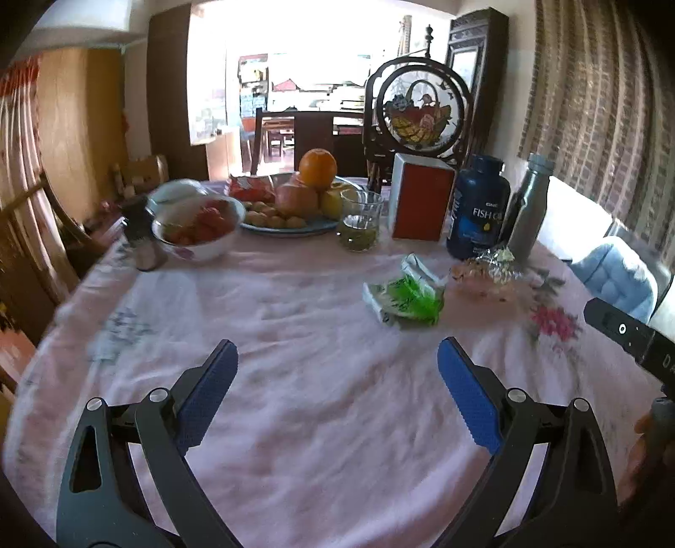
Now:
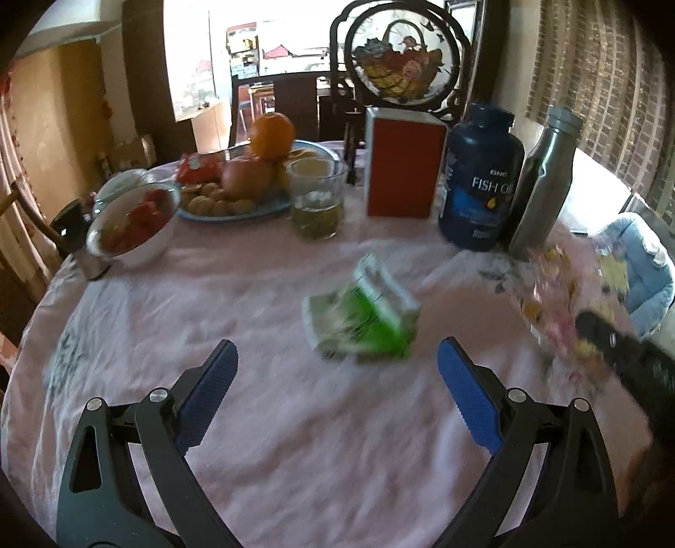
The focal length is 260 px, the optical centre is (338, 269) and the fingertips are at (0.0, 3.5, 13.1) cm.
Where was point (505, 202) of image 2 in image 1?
[496, 226]
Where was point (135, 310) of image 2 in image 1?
[205, 294]
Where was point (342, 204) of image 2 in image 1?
[378, 226]
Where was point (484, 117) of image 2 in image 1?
[482, 164]
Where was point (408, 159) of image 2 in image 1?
[426, 195]
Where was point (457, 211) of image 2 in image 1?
[462, 233]
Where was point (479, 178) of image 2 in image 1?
[477, 208]
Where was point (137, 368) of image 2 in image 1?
[213, 339]
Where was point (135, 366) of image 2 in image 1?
[210, 338]
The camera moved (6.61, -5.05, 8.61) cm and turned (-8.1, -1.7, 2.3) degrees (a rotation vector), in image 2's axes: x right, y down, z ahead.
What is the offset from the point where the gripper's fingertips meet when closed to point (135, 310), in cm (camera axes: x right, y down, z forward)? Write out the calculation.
Same point in image 1: (205, 294)
Lens distortion: too large to triangulate
Estimated depth ~ 22.6 cm
Right of the camera ~ -23.0 cm
Down from the camera ~ 4.7 cm
Offset = (right, down, depth) - fingertips = (-23.0, 4.7, 22.6) - (0.0, 3.5, 13.1) = (-23.0, 1.2, 9.5) cm
Between the fingers? no
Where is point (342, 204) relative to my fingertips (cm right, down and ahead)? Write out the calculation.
Same point in image 1: (378, 226)
Lens distortion: small
Corrected for the turn = (378, 226) rotated by (8.1, 1.7, -2.3) degrees = (385, 185)
Disparity in x = 385 - 342 = 43 px
Pixels from centre = 385 - 338 = 47 px
Depth = (focal length * move right - pixels from centre * move ahead) / disparity = (260 * 6.61 - 47 * 8.61) / 43 = (1718.6 - 404.67) / 43 = 1313.93 / 43 = 30.6 cm
Right of the camera ~ 0.5 cm
Down from the camera ~ -7.9 cm
Offset = (right, down, depth) - fingertips = (0.5, -7.9, 30.6) - (0.0, 3.5, 13.1) = (0.5, -11.4, 17.5) cm
Between the fingers? no
